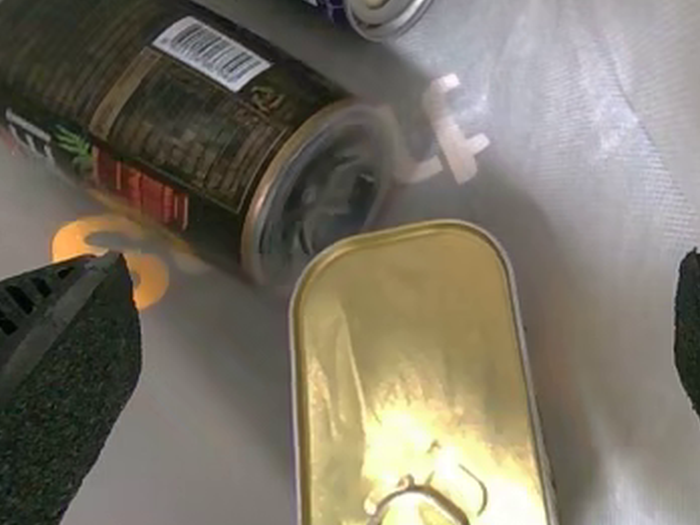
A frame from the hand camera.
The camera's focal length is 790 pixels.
<question>Depth ordering question: the dark bottle at <149, 99> in front of the gold tin at <423, 423> relative to the camera? (yes/no)</question>
<answer>no</answer>
<question>Depth ordering question: the point at <103, 169> in front of the point at <385, 369> relative to the camera? (yes/no)</question>
<answer>no</answer>
<question>Depth ordering question: the point at <234, 9> in front of the point at <194, 107> relative to the camera? (yes/no)</question>
<answer>no</answer>
<question>Depth ordering question: the point at <220, 169> in front of the point at <145, 328> relative to the camera? (yes/no)</question>
<answer>yes</answer>
